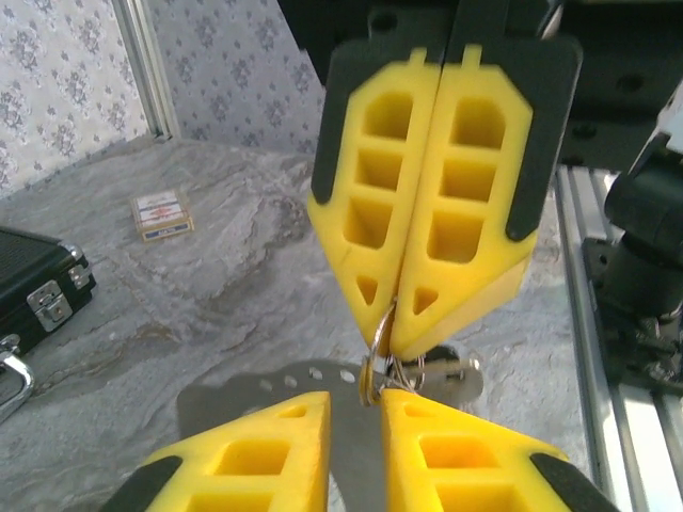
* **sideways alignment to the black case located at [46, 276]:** Left 26 cm.
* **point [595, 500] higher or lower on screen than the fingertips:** Lower.
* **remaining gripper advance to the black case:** 23 cm.
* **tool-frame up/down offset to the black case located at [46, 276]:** Down 9 cm.
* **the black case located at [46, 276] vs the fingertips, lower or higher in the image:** Higher.
